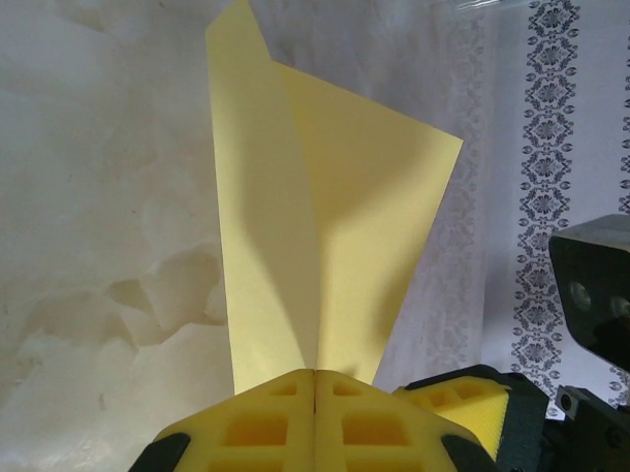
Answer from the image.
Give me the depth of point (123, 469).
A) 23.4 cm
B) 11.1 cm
B) 11.1 cm
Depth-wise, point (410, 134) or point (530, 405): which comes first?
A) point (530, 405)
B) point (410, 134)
B) point (410, 134)
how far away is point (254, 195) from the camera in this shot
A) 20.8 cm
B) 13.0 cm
B) 13.0 cm
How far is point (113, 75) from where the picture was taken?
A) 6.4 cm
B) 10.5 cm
B) 10.5 cm
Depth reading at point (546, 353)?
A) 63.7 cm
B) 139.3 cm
A) 63.7 cm
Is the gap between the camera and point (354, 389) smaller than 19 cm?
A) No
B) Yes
B) Yes
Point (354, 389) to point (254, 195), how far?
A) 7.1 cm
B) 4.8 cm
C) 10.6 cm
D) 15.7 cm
A) 7.1 cm
